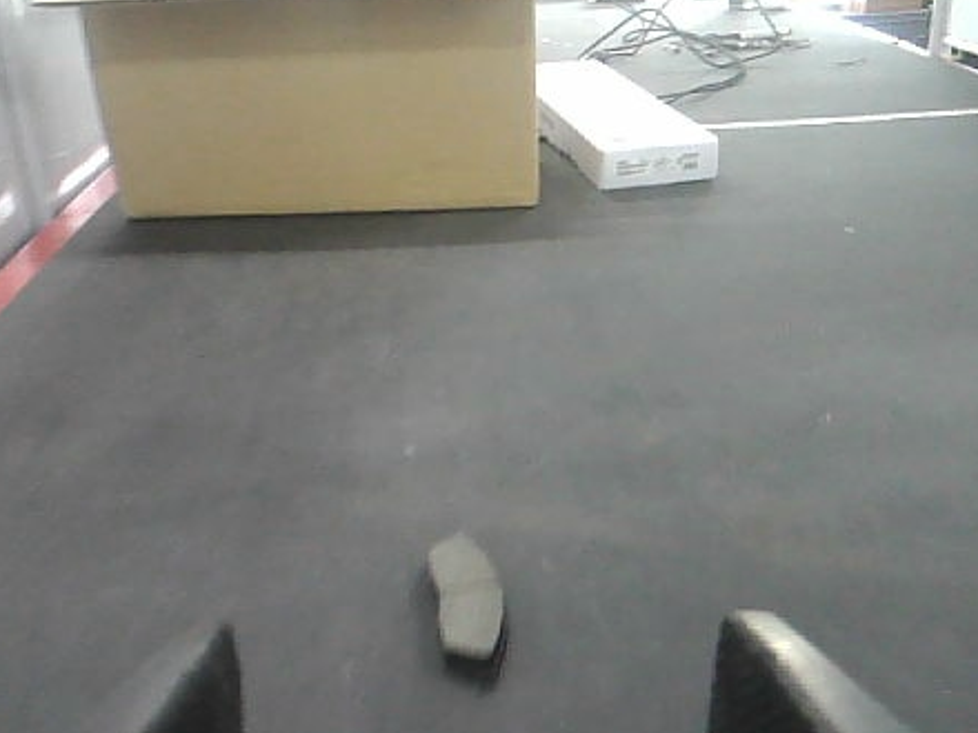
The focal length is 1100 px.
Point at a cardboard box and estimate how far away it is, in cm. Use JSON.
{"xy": [370, 87], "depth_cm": 112.9}
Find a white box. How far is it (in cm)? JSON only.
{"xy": [623, 136], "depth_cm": 127.2}
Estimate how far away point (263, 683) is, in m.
0.51
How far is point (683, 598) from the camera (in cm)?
55.6
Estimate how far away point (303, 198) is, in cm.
118.9
